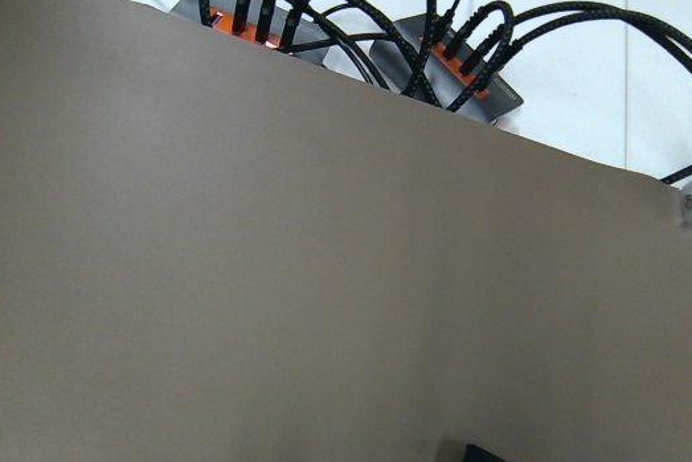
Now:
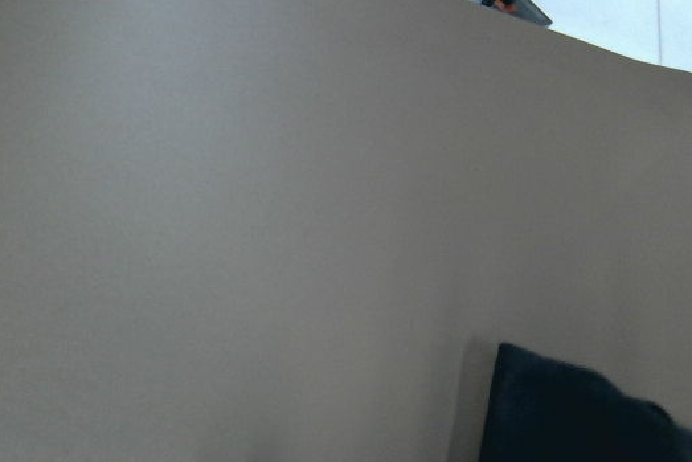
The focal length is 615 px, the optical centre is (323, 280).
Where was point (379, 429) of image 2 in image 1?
out of view
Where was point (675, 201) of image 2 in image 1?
[628, 299]
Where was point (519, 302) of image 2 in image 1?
[485, 404]
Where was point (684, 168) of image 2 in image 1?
[638, 266]
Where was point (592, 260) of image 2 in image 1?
[551, 359]
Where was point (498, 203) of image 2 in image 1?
[468, 307]
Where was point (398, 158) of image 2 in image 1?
[379, 267]
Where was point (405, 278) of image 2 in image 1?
[383, 385]
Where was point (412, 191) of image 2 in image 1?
[390, 299]
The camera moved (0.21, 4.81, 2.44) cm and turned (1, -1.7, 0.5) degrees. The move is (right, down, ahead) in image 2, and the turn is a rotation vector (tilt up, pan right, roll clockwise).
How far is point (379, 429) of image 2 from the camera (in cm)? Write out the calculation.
In image 1: out of view, so can't triangulate
Estimated depth ≈ 19.8 cm
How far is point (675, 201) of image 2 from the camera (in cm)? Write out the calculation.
In image 1: (628, 299)
Lens distortion: small
With the camera's turn undone = (628, 299) rotated by (-1, 1.7, -0.5) degrees = (651, 307)
Parallax in y = 307 - 201 = 106 px
Pixels from centre = 307 - 280 = 27 px
Depth = (focal length × move down - pixels from centre × move ahead) / parallax = (615 × 4.81 - 27 × 2.44) / 106 = (2958.15 - 65.88) / 106 = 2892.27 / 106 = 27.3 cm
